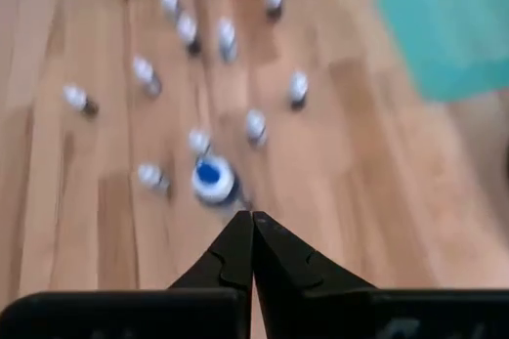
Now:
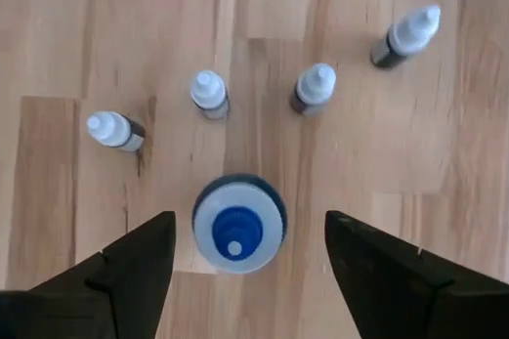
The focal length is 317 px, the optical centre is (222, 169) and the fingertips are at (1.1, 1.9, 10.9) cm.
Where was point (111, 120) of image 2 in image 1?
[151, 168]
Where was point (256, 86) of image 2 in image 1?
[228, 139]
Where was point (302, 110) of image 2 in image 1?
[255, 145]
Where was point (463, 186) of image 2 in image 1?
[365, 160]
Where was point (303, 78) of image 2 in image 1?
[250, 126]
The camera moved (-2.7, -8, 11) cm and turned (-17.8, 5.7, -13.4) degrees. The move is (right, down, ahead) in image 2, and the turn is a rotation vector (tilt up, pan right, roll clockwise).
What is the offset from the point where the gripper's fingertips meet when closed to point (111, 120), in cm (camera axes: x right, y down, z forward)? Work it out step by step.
In image 1: (151, 168)
Lens distortion: small
Without the rotation = (151, 168) rotated by (17.8, -5.7, 13.4) degrees = (126, 43)
Parallax in y = 43 - 120 = -77 px
Pixels from centre = 43 - 169 = -126 px
Depth = (focal length * move down - pixels from centre * move ahead) / parallax = (317 * (-8) - (-126) * 11) / (-77) = (-2536 - (-1386)) / (-77) = -1150 / (-77) = 14.9 cm
Right of the camera = (x - centre x) * depth / focal length = (111 - 222) * 14.9 / 317 = -5.2 cm
Down from the camera = (y - centre y) * depth / focal length = (120 - 169) * 14.9 / 317 = -2.3 cm
Offset = (right, down, depth) - fingertips = (-5.2, -2.3, 14.9) - (1.1, 1.9, 10.9) = (-6.3, -4.2, 4.0) cm
Is that point where the fingertips would close? no
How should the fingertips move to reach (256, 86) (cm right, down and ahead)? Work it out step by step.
In image 1: (228, 139)
Lens distortion: small
Without the rotation = (228, 139) rotated by (17.8, -5.7, 13.4) degrees = (215, 32)
Parallax in y = 32 - 86 = -54 px
Pixels from centre = 32 - 169 = -137 px
Depth = (focal length * move down - pixels from centre * move ahead) / parallax = (317 * (-8) - (-137) * 11) / (-54) = (-2536 - (-1507)) / (-54) = -1029 / (-54) = 19.1 cm
Right of the camera = (x - centre x) * depth / focal length = (256 - 222) * 19.1 / 317 = 2.0 cm
Down from the camera = (y - centre y) * depth / focal length = (86 - 169) * 19.1 / 317 = -5.0 cm
Offset = (right, down, depth) - fingertips = (2.0, -5.0, 19.1) - (1.1, 1.9, 10.9) = (0.9, -6.9, 8.2) cm
Is that point where the fingertips would close? no
